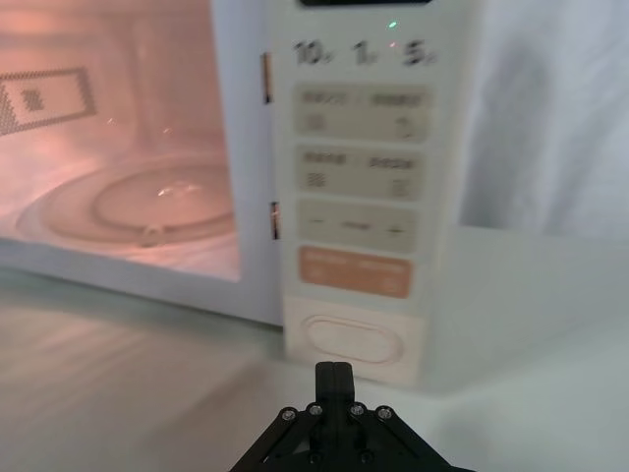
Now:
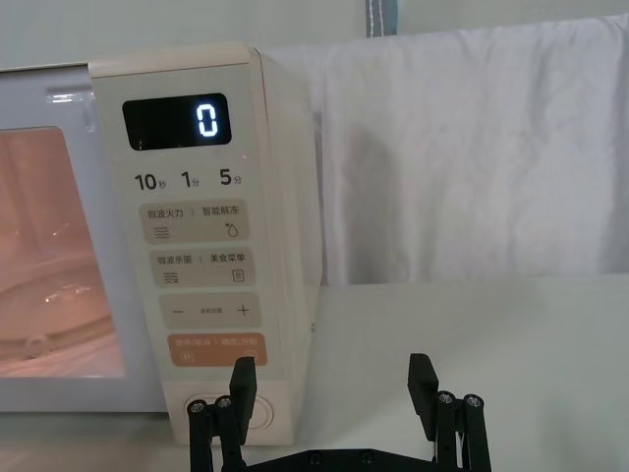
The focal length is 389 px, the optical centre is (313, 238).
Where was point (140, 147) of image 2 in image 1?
[310, 1]
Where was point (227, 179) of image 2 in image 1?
[415, 57]
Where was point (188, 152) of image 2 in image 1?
[372, 13]
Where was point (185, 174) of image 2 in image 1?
[360, 45]
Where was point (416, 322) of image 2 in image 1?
[550, 278]
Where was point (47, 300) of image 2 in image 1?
[161, 193]
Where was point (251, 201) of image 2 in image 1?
[440, 90]
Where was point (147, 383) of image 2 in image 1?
[265, 293]
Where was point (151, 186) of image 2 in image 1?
[314, 59]
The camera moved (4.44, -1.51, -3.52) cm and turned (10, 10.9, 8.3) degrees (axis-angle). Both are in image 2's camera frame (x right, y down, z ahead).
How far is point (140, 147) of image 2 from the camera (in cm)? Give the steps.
In image 1: (310, 1)
Lens distortion: small
Without the rotation = (310, 1) rotated by (-10, -10.9, -8.3) degrees = (211, 89)
Shift in x = 211 - 140 = 71 px
Pixels from centre = 211 - 313 = -102 px
Depth = (focal length * move right - pixels from centre * move ahead) / shift = (389 * 4.44 - (-102) * (-3.52)) / 71 = (1727.16 - 359.04) / 71 = 1368.12 / 71 = 19.3 cm
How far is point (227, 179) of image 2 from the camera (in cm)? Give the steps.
In image 1: (415, 57)
Lens distortion: small
Without the rotation = (415, 57) rotated by (-10, -10.9, -8.3) degrees = (315, 131)
Shift in x = 315 - 227 = 88 px
Pixels from centre = 315 - 313 = 2 px
Depth = (focal length * move right - pixels from centre * move ahead) / shift = (389 * 4.44 - 2 * (-3.52)) / 88 = (1727.16 - (-7.04)) / 88 = 1734.2 / 88 = 19.7 cm
